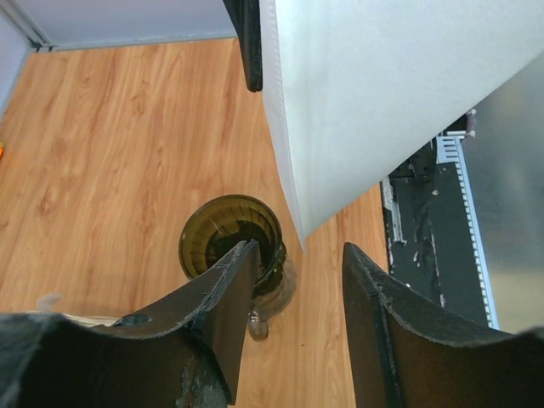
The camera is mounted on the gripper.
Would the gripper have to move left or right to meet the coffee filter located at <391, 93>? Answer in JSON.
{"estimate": "right"}

